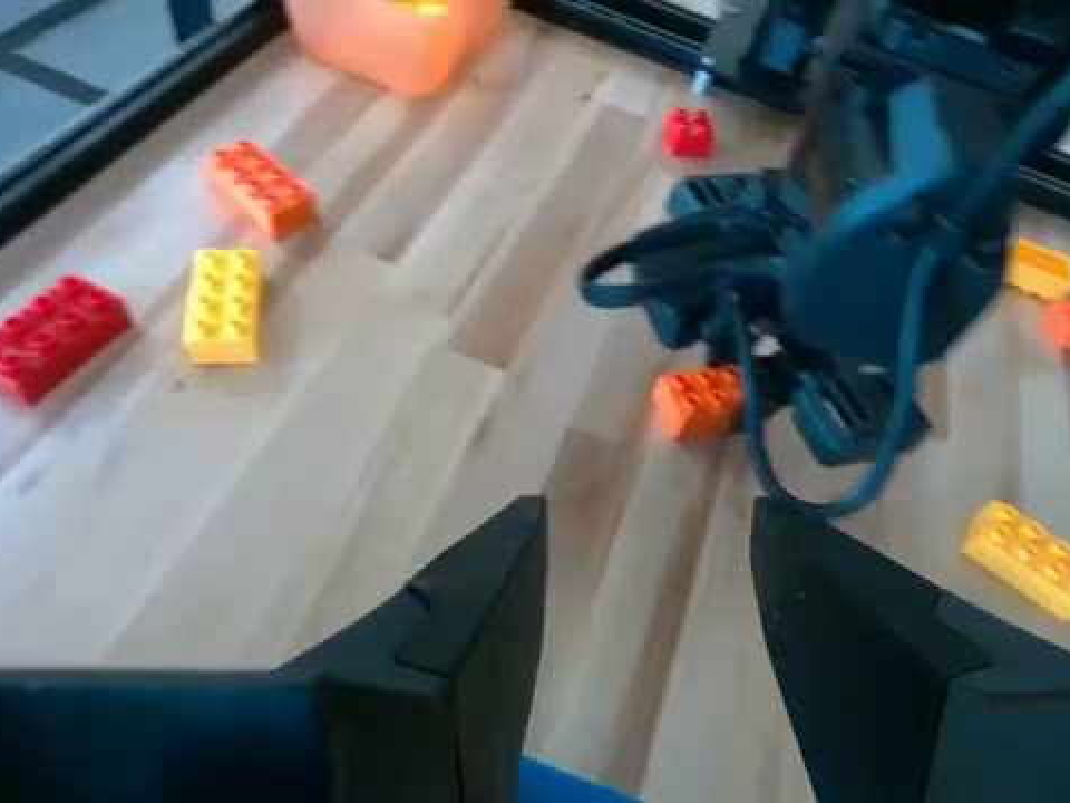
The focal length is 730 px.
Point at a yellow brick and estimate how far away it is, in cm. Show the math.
Location: (1039, 565)
Edges: (1016, 587), (1051, 535)
Span in the image = √((1051 − 1016)² + (587 − 535)²) = 63 px
Physical span ≈ 3.4 cm
Depth = focal length × physical span ÷ span in the image = 730 × 3.4 ÷ 63 = 39.4 cm
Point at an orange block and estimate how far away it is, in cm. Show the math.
Location: (257, 181)
Edges: (218, 149), (304, 227)
Span in the image = √((304 − 218)² + (227 − 149)²) = 116 px
Physical span ≈ 7.0 cm
Depth = focal length × physical span ÷ span in the image = 730 × 7.0 ÷ 116 = 44.1 cm
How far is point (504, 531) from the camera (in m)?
0.09
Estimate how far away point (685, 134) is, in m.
0.55
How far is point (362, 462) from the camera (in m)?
0.36
